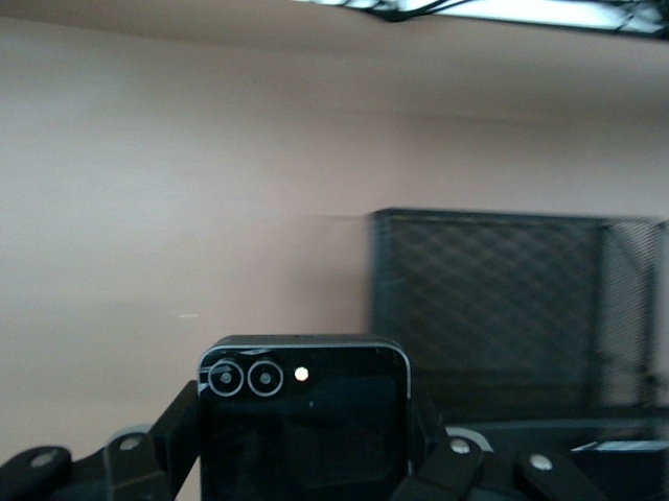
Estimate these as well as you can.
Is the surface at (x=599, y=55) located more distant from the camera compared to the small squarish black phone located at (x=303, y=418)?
Yes.

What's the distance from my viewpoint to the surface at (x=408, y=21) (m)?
0.385 meters.

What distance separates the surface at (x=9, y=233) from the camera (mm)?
366 millimeters.

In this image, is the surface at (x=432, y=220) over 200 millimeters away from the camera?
Yes.

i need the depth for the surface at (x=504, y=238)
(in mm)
398 millimeters.

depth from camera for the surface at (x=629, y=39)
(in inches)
15.8 inches.

